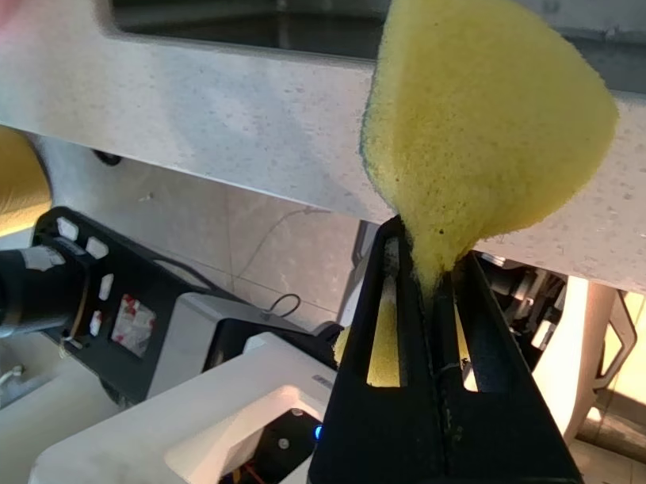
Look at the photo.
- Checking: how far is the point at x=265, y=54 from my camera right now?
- 0.348 meters
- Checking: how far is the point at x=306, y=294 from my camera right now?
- 1.548 meters
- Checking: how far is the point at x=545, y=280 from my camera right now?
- 1.040 meters
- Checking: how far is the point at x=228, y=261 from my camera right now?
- 1.708 meters
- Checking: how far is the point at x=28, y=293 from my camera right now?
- 0.506 meters
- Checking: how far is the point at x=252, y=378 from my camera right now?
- 0.402 meters
